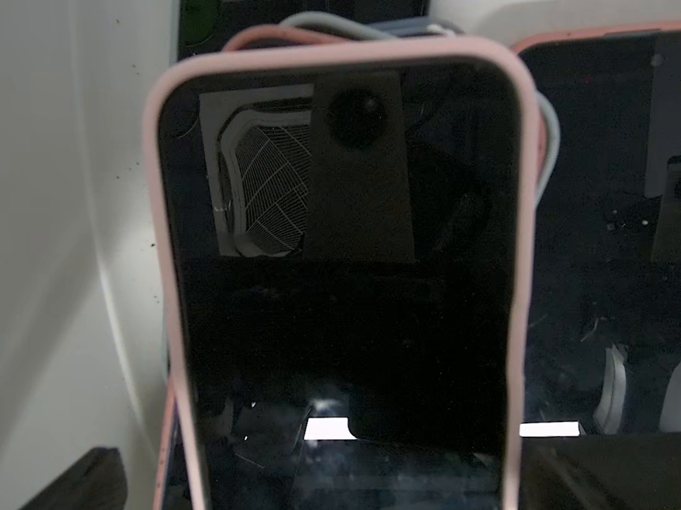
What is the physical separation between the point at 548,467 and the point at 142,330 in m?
0.12

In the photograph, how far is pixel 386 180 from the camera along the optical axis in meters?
0.09

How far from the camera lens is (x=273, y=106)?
0.08 meters

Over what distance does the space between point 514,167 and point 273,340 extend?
0.193 ft

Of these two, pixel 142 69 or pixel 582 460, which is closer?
pixel 142 69

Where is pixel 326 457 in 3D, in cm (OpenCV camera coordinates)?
(-0.3, 4.2, 9.5)

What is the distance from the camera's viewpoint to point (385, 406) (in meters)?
0.09

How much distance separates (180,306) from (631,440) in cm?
14.8

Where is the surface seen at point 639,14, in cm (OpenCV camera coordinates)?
(8.6, -6.5, 12.2)

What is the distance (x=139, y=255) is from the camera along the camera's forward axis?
5.53 inches

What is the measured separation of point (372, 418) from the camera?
0.307 feet

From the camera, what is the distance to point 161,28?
12.2 cm

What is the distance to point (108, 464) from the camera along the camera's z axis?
89mm

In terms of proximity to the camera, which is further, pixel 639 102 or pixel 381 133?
pixel 639 102

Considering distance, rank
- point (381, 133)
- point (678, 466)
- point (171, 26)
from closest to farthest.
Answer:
1. point (381, 133)
2. point (171, 26)
3. point (678, 466)

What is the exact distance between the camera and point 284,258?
89 millimetres

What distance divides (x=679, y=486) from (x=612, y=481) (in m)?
0.02

